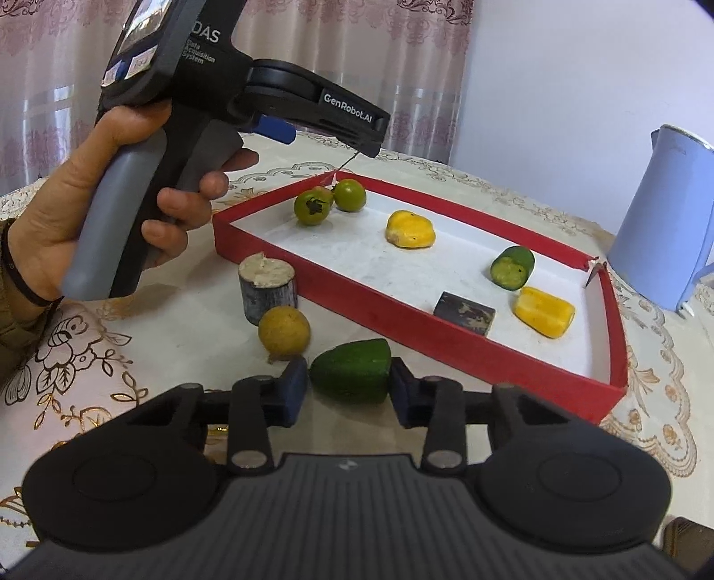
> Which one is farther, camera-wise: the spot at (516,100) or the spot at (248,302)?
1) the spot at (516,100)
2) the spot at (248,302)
1
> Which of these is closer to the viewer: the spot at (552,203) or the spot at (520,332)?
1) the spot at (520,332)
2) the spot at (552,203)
1
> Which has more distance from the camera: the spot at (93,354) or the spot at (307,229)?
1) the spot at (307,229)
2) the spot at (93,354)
1
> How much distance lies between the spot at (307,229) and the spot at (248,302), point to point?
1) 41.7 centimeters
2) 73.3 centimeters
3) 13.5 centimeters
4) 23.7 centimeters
3
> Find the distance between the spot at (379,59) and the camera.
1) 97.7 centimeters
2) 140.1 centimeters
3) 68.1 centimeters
1
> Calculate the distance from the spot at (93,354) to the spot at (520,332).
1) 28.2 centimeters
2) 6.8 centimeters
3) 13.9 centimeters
1
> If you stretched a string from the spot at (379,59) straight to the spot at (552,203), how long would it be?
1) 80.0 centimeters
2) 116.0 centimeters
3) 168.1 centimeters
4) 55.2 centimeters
1
